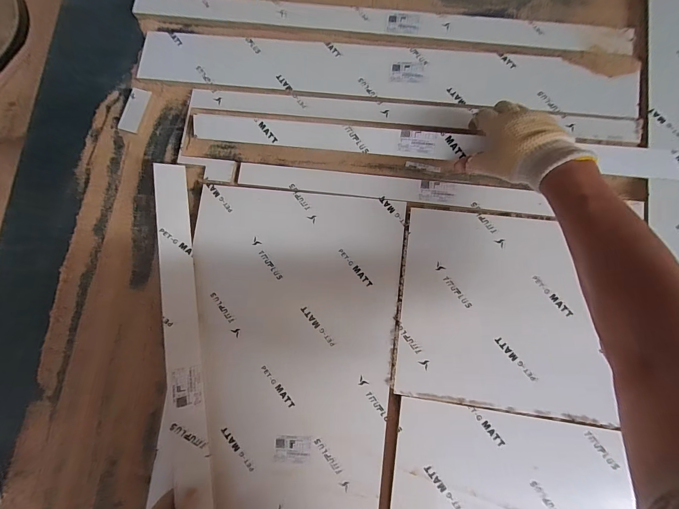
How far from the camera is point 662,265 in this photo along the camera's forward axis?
28.8cm

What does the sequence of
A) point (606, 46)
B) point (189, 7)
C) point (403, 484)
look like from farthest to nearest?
point (189, 7) → point (606, 46) → point (403, 484)

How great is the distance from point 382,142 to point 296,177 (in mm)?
154

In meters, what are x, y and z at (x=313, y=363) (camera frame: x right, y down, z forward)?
(-0.040, 0.172, 0.507)

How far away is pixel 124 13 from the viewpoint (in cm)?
62.6

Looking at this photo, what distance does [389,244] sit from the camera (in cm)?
52.1

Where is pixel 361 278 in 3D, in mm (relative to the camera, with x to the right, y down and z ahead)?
(36, 38, 519)

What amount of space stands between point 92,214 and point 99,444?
1.291 feet

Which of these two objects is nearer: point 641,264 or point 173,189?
point 641,264

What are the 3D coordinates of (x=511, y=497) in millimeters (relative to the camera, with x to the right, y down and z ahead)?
(242, 342, 455)

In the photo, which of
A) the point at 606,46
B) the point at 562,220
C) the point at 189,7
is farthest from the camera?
the point at 189,7

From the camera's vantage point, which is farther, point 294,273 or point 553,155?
point 294,273

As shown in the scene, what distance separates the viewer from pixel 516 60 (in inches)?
21.43

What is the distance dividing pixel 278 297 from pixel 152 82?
0.47 meters

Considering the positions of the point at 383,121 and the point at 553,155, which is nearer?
the point at 553,155

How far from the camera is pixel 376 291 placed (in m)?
0.51

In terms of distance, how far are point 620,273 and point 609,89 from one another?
38.7 centimetres

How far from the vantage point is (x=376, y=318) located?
20.01 inches

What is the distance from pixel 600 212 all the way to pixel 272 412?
501mm

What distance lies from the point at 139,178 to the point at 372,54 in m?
0.48

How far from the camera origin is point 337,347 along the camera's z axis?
506mm

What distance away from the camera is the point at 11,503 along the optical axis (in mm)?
526

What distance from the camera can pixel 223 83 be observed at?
587mm
